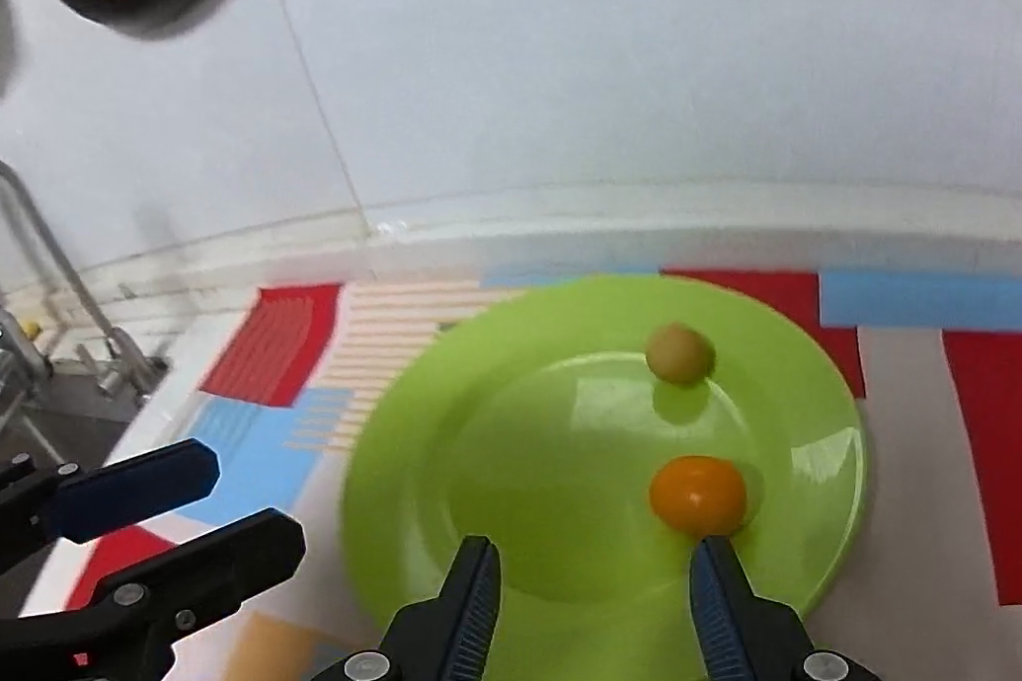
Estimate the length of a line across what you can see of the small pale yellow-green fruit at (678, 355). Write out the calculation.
True span ~ 3.3 cm
Opposite edges: (647, 340), (711, 372)
Span in the image = sqrt((711 - 647)**2 + (372 - 340)**2) = 72 px
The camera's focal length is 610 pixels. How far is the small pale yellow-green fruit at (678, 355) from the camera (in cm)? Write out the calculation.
Depth = focal length * true span / span in the image = 610 * 3.3 / 72 = 28.0 cm
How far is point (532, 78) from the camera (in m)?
0.277
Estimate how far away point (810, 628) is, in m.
0.193
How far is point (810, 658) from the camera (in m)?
0.075
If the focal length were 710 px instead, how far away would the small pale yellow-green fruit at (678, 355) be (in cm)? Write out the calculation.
Depth = focal length * true span / span in the image = 710 * 3.3 / 72 = 32.5 cm
